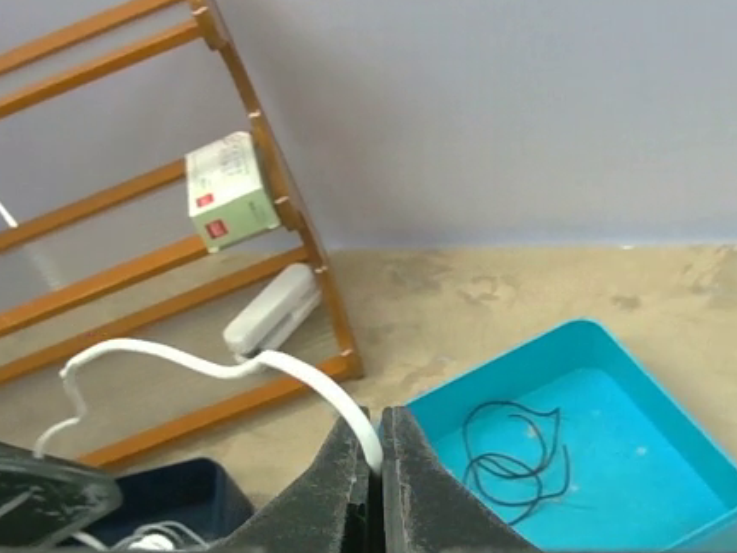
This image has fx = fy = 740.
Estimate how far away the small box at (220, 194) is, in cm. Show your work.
Real span ≈ 5.5 cm
Opposite edges: (189, 205), (261, 180)
Span in the image = √((261 − 189)² + (205 − 180)²) = 76 px
Distance = focal length × real span / span in the image = 740 × 5.5 / 76 = 53.6 cm
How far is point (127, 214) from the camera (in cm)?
64.5
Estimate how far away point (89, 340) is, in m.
0.75
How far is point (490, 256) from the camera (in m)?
0.70
